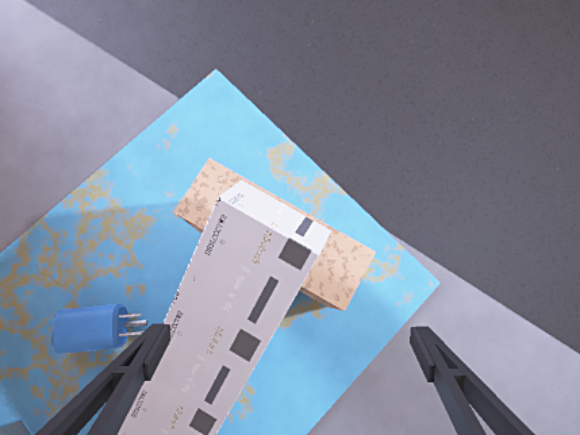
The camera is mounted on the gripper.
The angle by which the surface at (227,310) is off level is 35 degrees.
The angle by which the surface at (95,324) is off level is 1 degree.
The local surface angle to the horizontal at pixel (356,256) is 0 degrees.
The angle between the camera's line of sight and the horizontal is 80 degrees.
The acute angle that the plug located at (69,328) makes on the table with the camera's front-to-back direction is 81 degrees.
